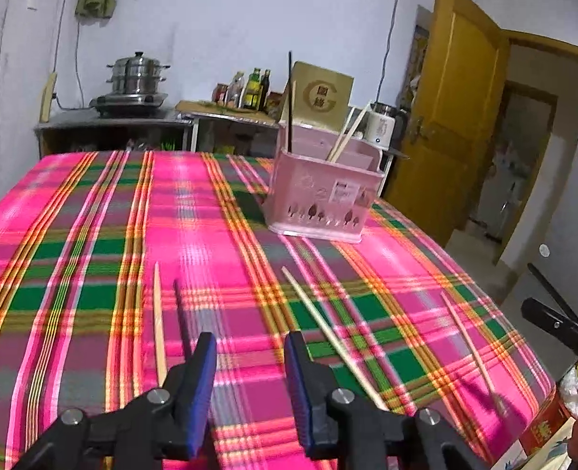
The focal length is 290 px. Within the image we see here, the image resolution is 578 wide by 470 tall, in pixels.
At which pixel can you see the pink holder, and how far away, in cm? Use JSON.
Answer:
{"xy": [325, 196], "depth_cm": 38.9}

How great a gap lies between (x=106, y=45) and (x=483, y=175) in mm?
3736

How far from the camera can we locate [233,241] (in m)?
0.351

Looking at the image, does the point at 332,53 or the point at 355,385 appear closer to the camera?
the point at 355,385

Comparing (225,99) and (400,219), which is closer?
(400,219)

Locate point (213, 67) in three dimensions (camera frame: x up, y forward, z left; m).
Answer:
(0.955, 1.411, 0.383)

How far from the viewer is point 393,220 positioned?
0.557m

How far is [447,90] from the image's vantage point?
1422mm

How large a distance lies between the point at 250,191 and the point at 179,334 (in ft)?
1.098

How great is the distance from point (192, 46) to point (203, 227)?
4.809 ft

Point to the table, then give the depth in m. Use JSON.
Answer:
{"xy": [63, 272], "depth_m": 0.225}

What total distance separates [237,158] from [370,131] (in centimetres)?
98.4

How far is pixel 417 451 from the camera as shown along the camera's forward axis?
5.3cm

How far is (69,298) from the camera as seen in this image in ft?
0.666

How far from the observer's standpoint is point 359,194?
39.6 cm

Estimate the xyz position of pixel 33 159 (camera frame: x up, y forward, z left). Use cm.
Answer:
(38.0, 89.2, 110.2)

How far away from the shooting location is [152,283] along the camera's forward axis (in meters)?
0.253

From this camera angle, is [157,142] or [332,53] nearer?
[157,142]

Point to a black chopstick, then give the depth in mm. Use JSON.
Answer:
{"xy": [290, 103], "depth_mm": 354}

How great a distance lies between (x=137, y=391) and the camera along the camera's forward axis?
15.7 cm
